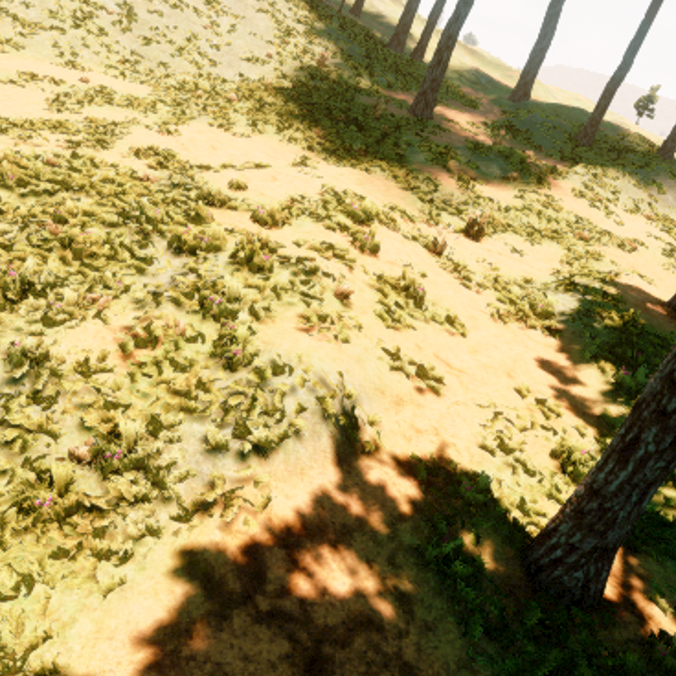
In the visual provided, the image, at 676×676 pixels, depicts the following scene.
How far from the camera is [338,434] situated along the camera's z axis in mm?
7404

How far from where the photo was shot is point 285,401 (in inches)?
282

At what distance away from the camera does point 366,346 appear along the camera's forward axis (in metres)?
9.07

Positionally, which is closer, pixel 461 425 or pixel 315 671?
pixel 315 671

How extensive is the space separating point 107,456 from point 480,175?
18.0 metres

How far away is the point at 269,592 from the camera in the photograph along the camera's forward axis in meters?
5.57

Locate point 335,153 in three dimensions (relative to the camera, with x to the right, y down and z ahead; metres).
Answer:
(-0.09, -6.17, 19.22)

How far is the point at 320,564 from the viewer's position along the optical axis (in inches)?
235

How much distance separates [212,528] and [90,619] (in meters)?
1.31

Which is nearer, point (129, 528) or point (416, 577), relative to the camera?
point (129, 528)

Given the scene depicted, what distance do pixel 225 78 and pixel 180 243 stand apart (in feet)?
56.5

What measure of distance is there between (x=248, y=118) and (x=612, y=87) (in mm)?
19859

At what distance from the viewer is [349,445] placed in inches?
295

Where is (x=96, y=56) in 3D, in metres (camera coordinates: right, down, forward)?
(-9.29, -10.88, 22.04)

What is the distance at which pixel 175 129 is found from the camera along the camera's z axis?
650 inches

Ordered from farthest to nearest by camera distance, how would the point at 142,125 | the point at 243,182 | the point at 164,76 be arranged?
the point at 164,76, the point at 142,125, the point at 243,182

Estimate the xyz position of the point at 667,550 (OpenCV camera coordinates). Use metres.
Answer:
(4.12, 2.63, 7.51)

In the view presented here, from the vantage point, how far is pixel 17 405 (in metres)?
6.85

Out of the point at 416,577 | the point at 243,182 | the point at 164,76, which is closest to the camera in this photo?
the point at 416,577

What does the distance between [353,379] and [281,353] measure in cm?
105

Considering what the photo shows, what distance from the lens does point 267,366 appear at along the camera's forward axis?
7.47 metres

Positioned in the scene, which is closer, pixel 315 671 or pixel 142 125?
pixel 315 671

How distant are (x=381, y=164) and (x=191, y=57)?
1172 centimetres
